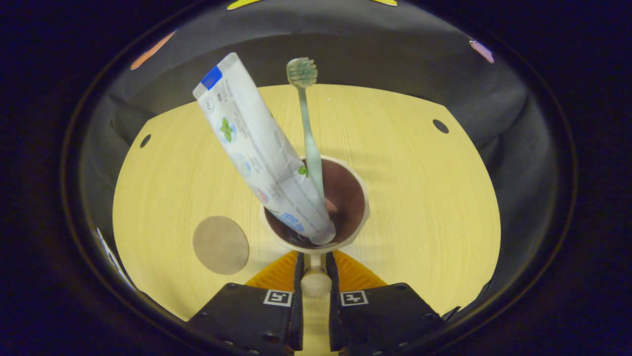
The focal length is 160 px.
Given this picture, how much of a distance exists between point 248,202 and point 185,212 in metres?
0.115

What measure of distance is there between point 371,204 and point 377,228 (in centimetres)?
3.7

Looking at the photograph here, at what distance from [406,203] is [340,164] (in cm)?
14.5

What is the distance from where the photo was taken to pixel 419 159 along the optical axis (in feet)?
0.782

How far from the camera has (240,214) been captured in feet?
0.601

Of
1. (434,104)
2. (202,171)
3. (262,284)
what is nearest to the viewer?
(262,284)

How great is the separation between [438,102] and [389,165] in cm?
37.6

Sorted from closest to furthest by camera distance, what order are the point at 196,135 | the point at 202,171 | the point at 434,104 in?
the point at 202,171 < the point at 196,135 < the point at 434,104

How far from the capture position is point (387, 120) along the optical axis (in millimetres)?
275

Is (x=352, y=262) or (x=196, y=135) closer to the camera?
(x=352, y=262)

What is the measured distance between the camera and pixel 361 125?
0.856 ft

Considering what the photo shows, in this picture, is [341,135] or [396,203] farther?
[341,135]

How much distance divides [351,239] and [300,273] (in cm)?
4.9

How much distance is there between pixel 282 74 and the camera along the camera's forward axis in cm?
28.3

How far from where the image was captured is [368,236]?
0.598 feet

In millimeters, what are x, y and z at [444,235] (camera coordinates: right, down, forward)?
(205, 97, 181)

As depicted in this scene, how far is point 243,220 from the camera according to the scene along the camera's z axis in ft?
0.592

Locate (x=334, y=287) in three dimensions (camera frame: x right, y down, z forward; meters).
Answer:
(0.010, 0.073, 0.077)

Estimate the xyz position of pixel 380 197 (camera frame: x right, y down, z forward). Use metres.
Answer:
(0.086, 0.022, 0.205)

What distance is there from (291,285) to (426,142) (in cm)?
34.4

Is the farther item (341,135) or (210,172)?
(341,135)

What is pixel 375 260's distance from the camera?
6.62 inches

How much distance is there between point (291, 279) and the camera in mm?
89
